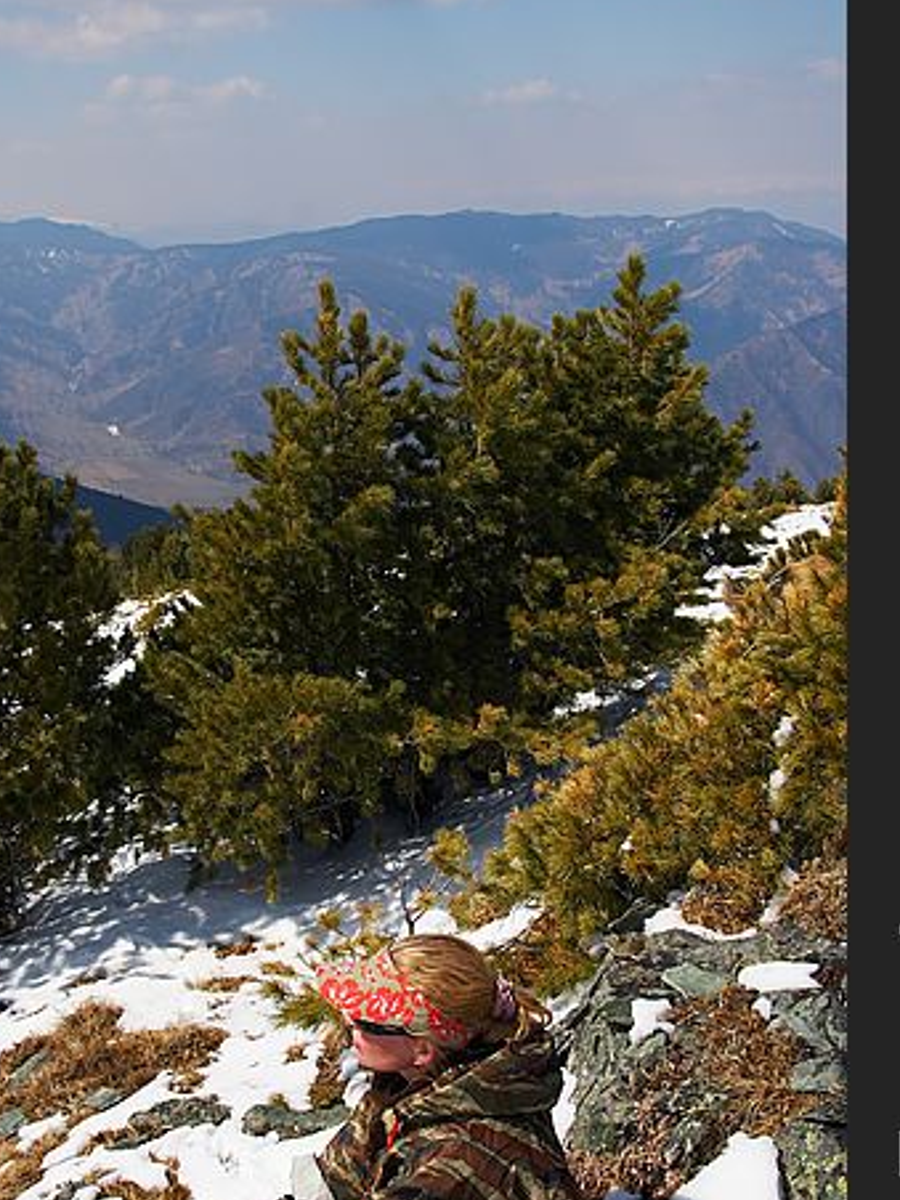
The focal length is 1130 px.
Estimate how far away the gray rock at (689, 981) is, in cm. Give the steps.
Edges: (661, 973), (721, 991)
Actual size ≈ 33.2 cm
Size in pixels = sqrt((721 - 661)^2 + (991 - 973)^2) = 63 px
Depth = focal length * actual size / size in pixels = 1130 * 33.2 / 63 = 595.5 cm
